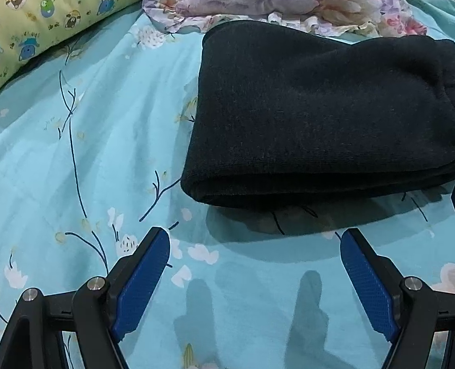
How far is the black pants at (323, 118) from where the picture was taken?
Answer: 126 millimeters
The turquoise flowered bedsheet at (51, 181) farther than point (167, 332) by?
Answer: 50 millimeters
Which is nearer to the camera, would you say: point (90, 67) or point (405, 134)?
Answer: Point (405, 134)
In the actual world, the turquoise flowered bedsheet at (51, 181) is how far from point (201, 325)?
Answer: 153 millimeters
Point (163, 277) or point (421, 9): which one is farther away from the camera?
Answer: Point (421, 9)
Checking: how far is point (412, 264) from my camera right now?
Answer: 131 millimeters
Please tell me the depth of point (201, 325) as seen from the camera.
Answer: 124 millimeters
